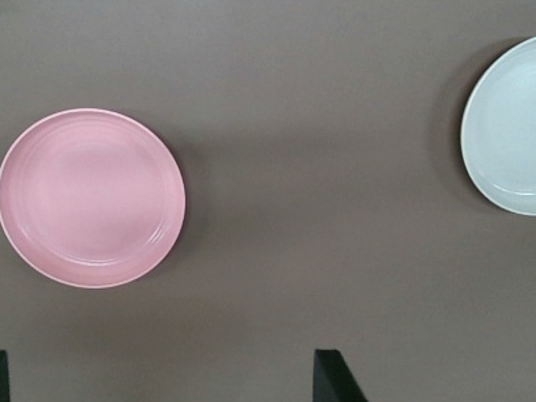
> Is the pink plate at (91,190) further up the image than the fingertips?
Yes
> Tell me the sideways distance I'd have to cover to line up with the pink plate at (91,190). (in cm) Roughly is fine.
10 cm left
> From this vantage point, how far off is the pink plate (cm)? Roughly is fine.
Approximately 56 cm
